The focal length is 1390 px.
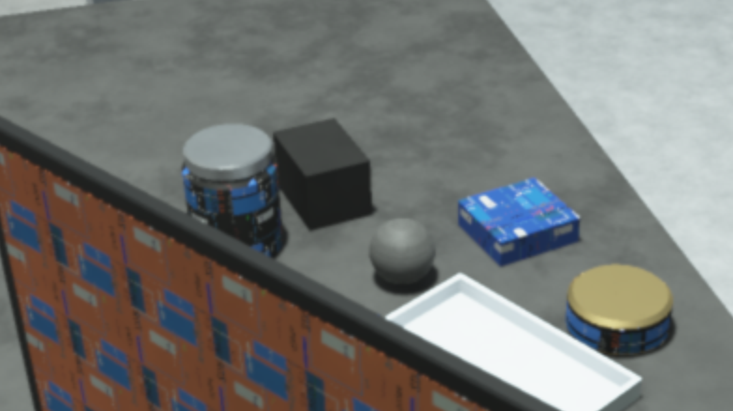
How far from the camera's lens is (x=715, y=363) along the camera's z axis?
3.576 feet

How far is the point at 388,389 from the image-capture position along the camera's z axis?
475mm

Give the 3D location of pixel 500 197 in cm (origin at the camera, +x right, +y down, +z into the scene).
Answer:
(12.2, -0.8, 125.5)

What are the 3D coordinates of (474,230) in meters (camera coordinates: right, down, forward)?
(0.097, 0.023, 1.239)

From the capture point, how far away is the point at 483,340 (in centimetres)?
111.9

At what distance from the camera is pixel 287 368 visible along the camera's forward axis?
514mm

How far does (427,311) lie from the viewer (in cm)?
115.3

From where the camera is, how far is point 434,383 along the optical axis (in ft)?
1.49

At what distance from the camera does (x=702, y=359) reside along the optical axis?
1.09m

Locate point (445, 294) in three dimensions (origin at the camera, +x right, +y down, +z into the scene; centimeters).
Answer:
(6.7, 7.5, 116.2)

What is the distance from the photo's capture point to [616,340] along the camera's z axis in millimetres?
1089

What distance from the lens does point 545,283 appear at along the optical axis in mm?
1188
